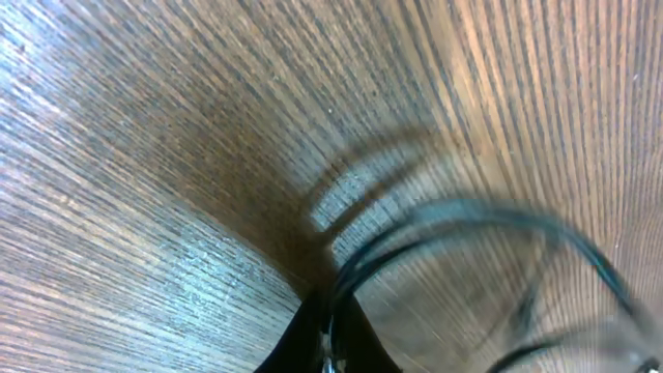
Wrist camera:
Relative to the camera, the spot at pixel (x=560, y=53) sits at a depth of 76 mm.
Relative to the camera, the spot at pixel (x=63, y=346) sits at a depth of 80 mm.
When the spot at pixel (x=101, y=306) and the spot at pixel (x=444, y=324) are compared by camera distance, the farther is the spot at pixel (x=444, y=324).
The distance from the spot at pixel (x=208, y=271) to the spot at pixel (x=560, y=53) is 96 mm.
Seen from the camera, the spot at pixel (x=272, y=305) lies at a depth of 94 mm.
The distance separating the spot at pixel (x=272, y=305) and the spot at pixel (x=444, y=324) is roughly 67 mm.
